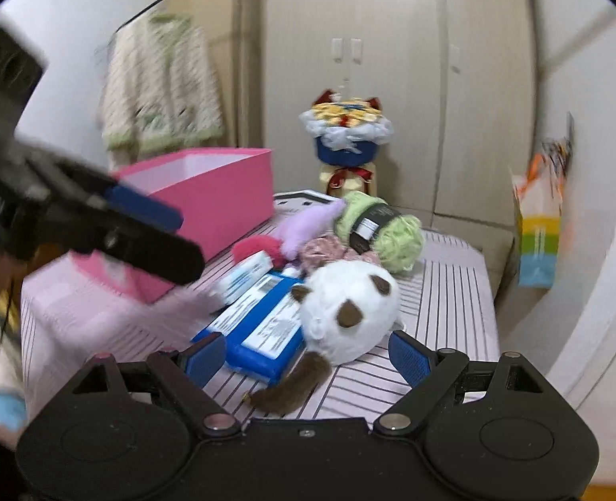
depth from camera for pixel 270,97 42.7 inches.
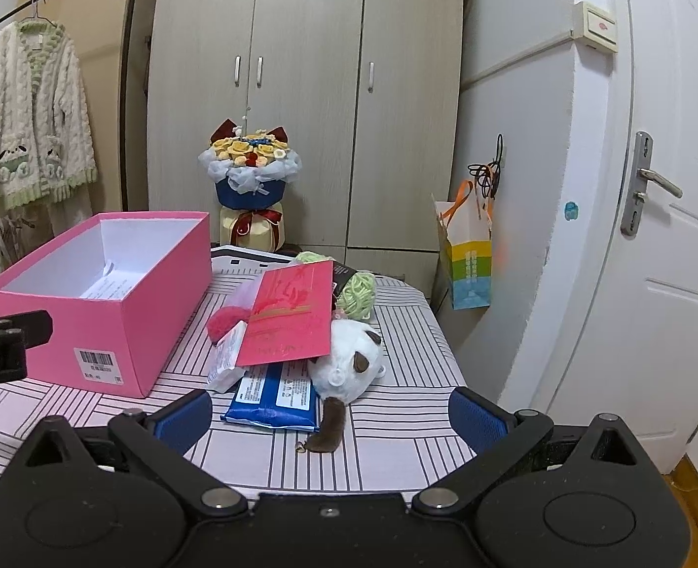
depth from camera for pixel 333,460 10.8 inches.
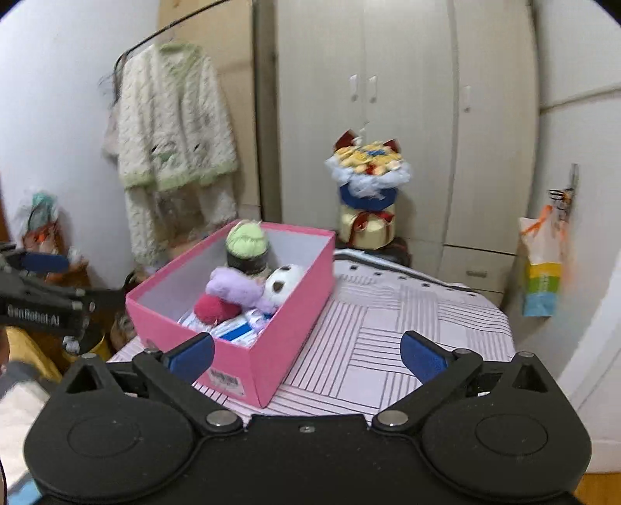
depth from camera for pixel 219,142 45.6 inches.
